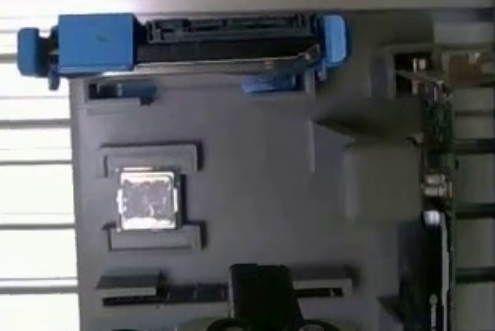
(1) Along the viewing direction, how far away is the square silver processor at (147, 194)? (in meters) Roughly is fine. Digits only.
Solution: 0.36
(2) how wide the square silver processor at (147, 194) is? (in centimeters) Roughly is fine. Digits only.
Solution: 4
